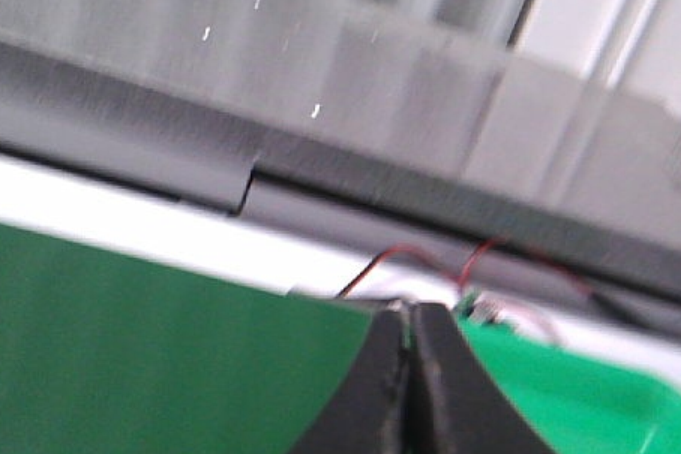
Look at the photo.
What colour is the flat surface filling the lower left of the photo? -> It is dark green.
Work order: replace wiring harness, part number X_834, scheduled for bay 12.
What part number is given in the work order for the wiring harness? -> X_834
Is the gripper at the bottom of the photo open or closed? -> The gripper looks closed, with its two dark fingers together.
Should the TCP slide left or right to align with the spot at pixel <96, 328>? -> Left
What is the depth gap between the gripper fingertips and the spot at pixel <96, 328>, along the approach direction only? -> 18.8 centimeters
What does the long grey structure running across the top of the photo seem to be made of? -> It seems to be made of metal.
